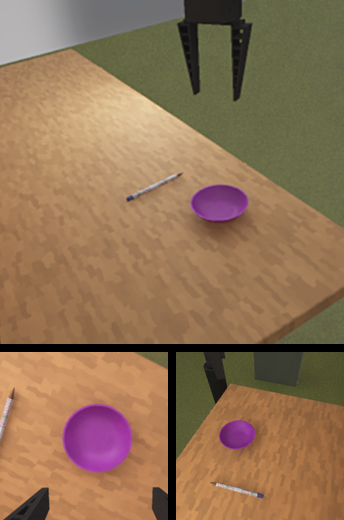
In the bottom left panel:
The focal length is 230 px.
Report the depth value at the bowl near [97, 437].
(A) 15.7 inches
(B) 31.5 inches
A

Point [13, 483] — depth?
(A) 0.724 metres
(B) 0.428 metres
B

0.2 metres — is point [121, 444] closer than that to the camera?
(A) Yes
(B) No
B

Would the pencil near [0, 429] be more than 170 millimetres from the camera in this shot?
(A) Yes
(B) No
A

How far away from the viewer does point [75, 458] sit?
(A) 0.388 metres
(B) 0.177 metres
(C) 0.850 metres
A

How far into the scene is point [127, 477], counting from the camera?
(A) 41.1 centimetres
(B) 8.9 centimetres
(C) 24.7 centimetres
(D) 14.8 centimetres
A

